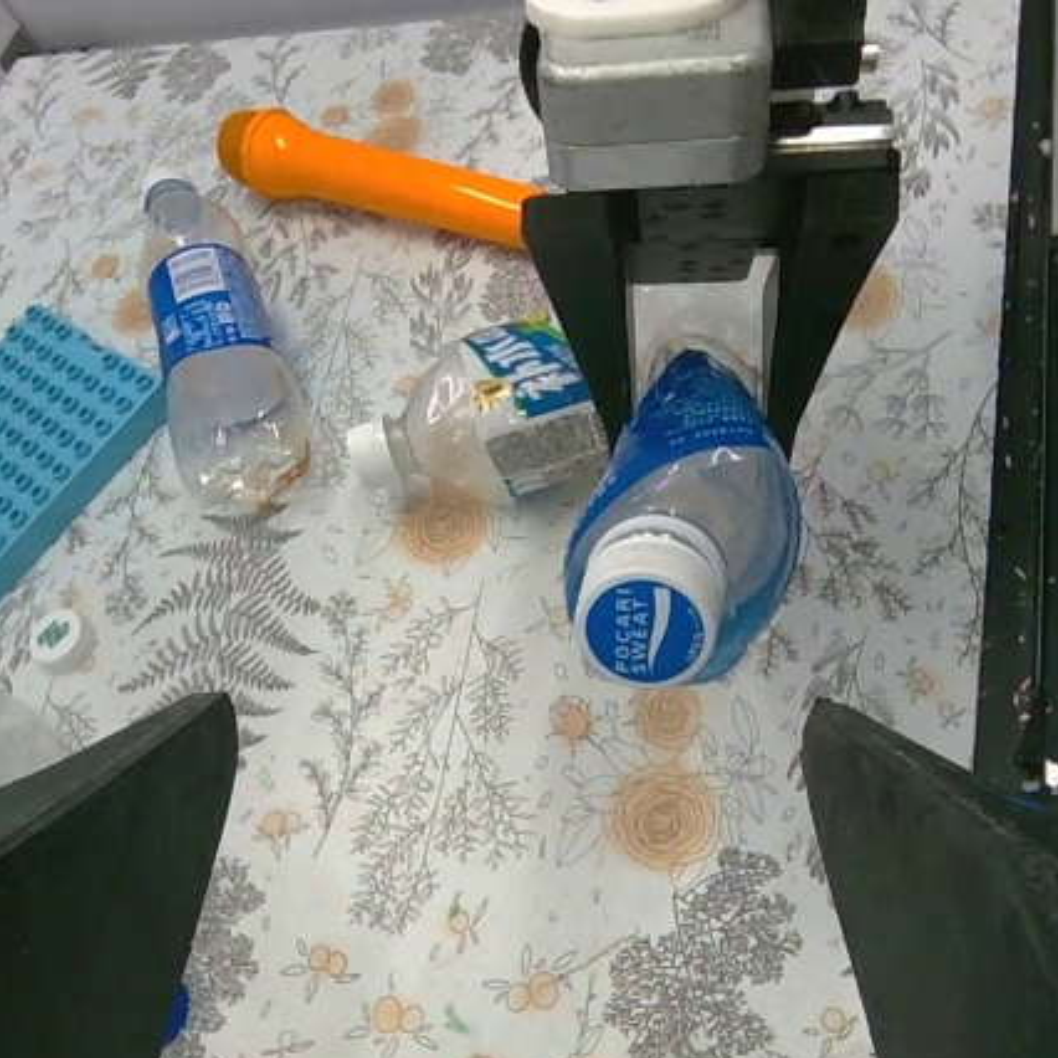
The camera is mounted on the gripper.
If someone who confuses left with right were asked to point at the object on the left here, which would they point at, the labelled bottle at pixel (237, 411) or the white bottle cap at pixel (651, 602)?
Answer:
The white bottle cap
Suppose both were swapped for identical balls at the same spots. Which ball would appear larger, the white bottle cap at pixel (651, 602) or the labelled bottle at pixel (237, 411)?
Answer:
The white bottle cap
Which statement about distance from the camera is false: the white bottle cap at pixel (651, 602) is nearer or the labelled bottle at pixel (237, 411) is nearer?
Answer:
The labelled bottle is nearer
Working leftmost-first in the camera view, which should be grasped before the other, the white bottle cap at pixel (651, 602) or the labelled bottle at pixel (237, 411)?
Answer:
The labelled bottle
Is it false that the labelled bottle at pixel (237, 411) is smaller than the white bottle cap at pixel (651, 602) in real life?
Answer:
Yes
